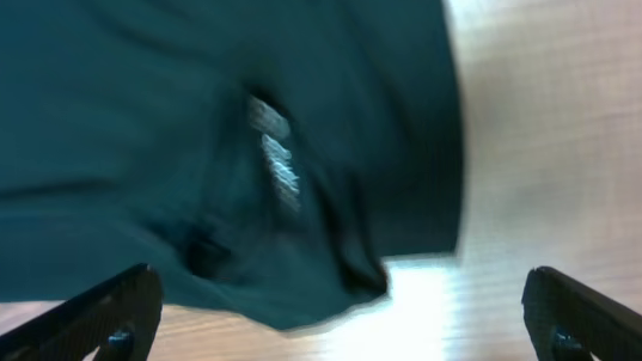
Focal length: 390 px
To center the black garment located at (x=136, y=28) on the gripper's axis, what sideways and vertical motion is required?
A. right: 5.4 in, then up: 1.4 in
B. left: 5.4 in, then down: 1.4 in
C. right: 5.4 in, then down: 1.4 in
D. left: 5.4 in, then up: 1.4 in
D
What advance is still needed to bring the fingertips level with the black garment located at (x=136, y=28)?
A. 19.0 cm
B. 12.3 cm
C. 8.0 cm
A
